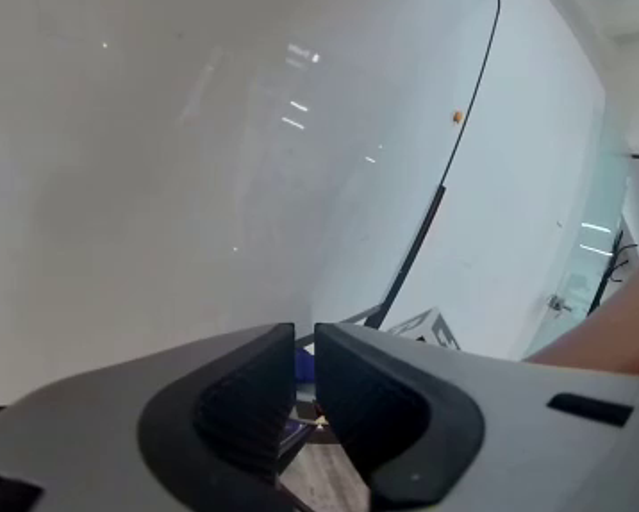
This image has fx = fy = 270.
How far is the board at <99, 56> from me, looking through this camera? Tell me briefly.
The board at <99, 56> sits about 6.6 cm away.

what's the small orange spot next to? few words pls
the thin dark line on the white surface

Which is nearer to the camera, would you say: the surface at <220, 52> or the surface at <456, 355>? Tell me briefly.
That would be the surface at <456, 355>.

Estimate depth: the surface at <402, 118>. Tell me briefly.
29.5 cm, roughly.

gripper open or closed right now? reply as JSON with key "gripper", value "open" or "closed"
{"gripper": "open"}

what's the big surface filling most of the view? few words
a glossy white panel or wall

